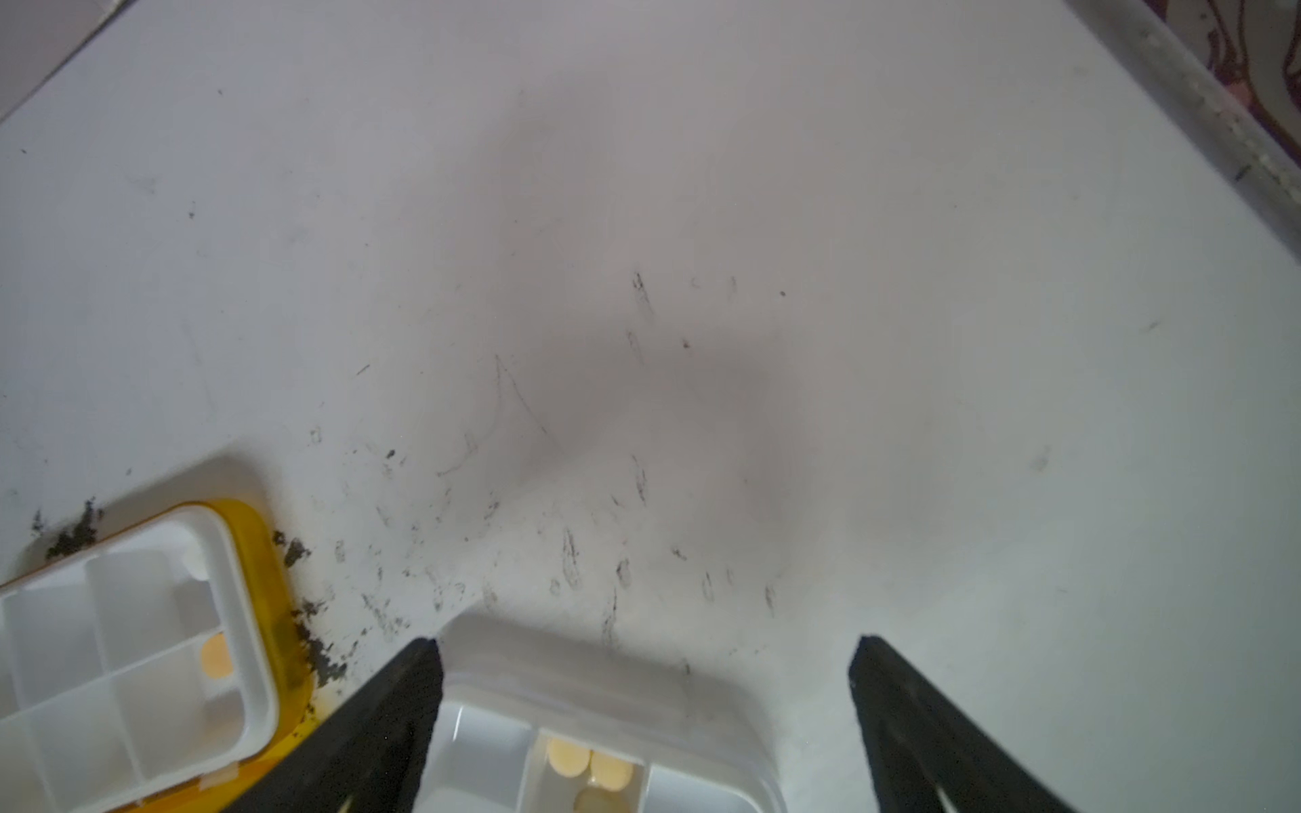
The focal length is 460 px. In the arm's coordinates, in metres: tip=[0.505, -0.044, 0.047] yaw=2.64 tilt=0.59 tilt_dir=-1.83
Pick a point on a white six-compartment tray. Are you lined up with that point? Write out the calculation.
White six-compartment tray: at (119, 721)
Going straight down, the gripper lands at: (667, 612)
Gap right in the picture ~ -0.145 m
Gap up in the picture ~ -0.028 m
Picture right, in the arm's axes = (cos(yaw), sin(yaw)) = (cos(2.64), sin(2.64)) = (-0.877, 0.481)
Picture up, in the arm's axes = (-sin(yaw), cos(yaw)) = (-0.481, -0.877)
Move = gap right * picture right + gap up * picture up = -0.145 * (-0.877, 0.481) + (-0.028) * (-0.481, -0.877) = (0.141, -0.045) m
Target = tip + move = (0.505, -0.044) + (0.141, -0.045) = (0.646, -0.089) m
Length of the move = sqrt(0.141**2 + (-0.045)**2) = 0.148 m
Lined up (within 0.02 m)? 0.148 >= 0.02, so no
